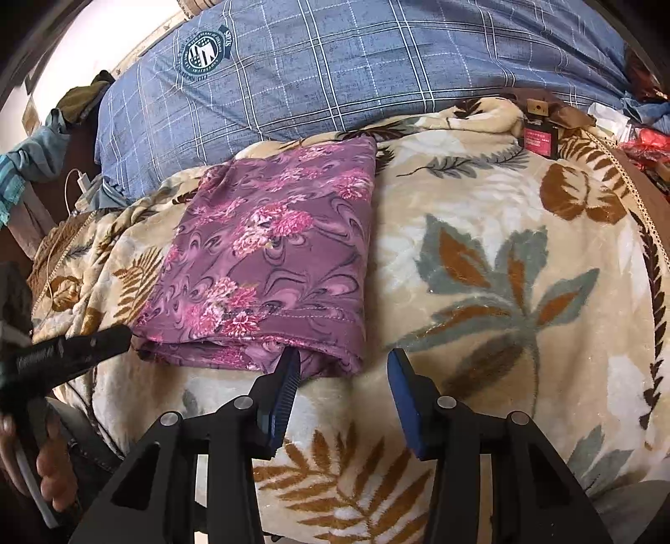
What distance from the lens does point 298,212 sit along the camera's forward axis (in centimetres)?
17.1

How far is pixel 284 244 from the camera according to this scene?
0.521 ft

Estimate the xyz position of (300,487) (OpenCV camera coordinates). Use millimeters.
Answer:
(-25, 128, 124)

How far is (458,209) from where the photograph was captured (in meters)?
0.191

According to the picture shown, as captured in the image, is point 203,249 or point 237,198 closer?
point 203,249

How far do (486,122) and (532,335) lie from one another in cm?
32.5

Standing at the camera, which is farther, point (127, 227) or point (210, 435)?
point (127, 227)

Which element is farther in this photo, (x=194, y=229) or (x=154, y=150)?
(x=154, y=150)

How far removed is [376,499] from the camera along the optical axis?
0.109 m

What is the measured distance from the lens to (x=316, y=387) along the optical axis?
15.4 centimetres

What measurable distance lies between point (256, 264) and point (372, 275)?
0.079 metres

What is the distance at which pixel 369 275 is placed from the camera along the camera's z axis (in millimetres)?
181

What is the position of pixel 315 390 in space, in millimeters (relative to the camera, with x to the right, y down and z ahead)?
(-16, 67, 153)

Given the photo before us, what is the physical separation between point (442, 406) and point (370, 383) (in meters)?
0.079

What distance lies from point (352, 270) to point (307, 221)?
4.9cm

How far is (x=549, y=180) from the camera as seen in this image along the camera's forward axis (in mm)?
190

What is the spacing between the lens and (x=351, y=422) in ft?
0.453

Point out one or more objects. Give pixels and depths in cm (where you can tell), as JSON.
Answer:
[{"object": "leaf-patterned blanket", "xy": [502, 272], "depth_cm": 15.5}, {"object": "purple floral garment", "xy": [272, 260], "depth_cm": 15.5}, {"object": "blue checked bedding", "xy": [335, 63]}]
